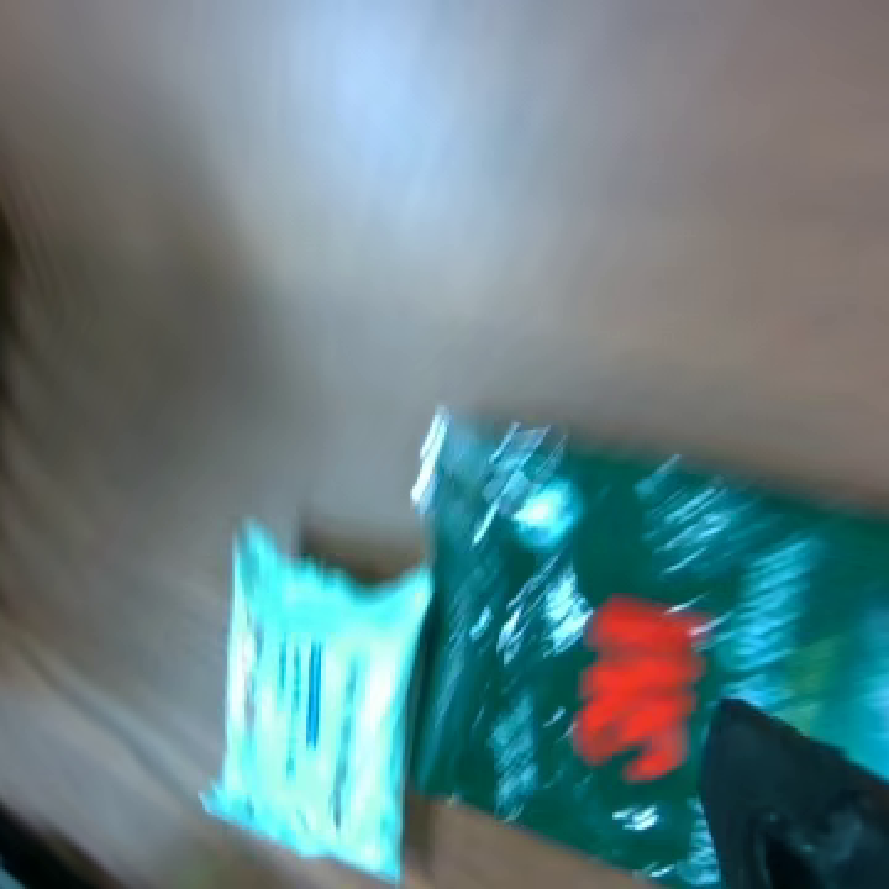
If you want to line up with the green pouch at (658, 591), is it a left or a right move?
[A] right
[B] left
[A]
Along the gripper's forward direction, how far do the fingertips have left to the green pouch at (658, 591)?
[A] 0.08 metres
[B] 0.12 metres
[B]
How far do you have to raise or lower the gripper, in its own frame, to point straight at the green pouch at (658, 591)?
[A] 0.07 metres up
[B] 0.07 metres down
[B]
